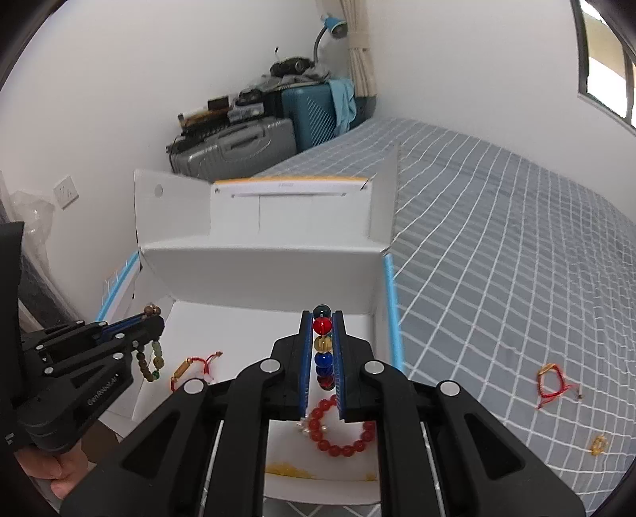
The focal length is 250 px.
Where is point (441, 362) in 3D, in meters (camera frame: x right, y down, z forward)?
(0.149, 0.132, 0.267)

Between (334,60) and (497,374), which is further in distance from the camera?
(334,60)

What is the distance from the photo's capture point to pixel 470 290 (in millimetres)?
353

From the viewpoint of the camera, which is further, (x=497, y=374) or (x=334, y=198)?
(x=334, y=198)

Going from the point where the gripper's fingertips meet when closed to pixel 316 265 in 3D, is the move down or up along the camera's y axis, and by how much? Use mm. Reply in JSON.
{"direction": "up", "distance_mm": 29}

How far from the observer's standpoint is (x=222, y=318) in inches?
13.14

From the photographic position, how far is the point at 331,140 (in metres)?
0.919

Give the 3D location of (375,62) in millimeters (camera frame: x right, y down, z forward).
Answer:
(249, -966, 902)

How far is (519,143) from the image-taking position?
2.268 feet

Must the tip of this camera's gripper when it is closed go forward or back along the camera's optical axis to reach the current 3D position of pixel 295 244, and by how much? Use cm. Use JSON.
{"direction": "forward", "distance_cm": 13.1}

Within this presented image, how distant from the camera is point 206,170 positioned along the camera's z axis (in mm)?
655

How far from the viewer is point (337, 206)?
472 millimetres

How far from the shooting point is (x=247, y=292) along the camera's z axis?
317 mm

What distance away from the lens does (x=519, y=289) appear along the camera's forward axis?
1.127 feet

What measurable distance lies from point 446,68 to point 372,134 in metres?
0.484

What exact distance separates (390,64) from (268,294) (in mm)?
1181

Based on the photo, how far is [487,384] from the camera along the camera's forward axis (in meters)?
0.232

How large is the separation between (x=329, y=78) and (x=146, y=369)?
46.25 inches

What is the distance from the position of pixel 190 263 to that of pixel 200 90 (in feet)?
2.734

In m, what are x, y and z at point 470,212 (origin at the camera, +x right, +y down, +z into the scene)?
(0.370, -0.117, 0.535)

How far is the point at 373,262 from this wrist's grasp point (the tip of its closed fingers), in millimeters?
144

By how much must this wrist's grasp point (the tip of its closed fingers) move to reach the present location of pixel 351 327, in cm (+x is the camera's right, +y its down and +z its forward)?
(3.5, 5.7, 19.0)

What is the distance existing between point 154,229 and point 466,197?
2.361 feet

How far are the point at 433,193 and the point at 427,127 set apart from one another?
53.4 cm

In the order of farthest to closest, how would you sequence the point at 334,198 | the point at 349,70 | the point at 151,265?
the point at 349,70 > the point at 334,198 > the point at 151,265

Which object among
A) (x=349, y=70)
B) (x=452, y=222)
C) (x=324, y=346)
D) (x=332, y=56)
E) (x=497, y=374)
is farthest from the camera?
(x=332, y=56)
